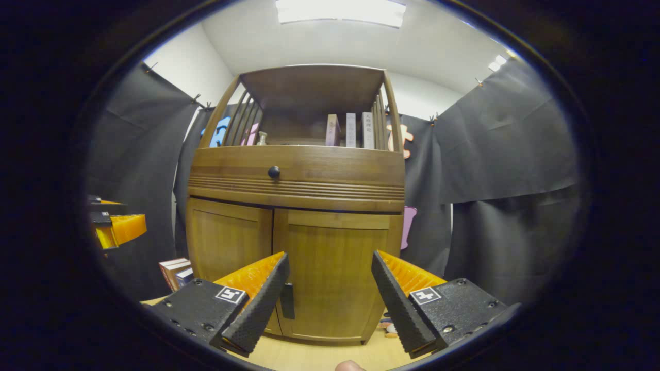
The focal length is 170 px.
**Report the point-to-point distance between pixel (238, 175) and the round black knob seen at (274, 172). In cm, please. Number only.**
9.6

**what is distance of the shoe cabinet seen at (296, 206) to the camera
In cm, please. Number only.**
32.3

**How far apart, point to point, are the shoe cabinet seen at (296, 206) and the dark handle seen at (287, 308) in cm? Number only.**
30.2

**Who is nearer to the camera, the dark handle seen at (287, 308) or pixel (402, 117)?**
dark handle seen at (287, 308)

**The round black knob seen at (274, 172) or pixel (263, 273), farther from camera?**
round black knob seen at (274, 172)

**Determine whether pixel (212, 117) or pixel (341, 181) is closer to the camera.**
pixel (341, 181)

**Estimate how far from the lens pixel (281, 161) is. In cm, please. Number only.**
34.0

**what is distance of pixel (257, 147) to the camera
In cm, please. Number only.**
34.8

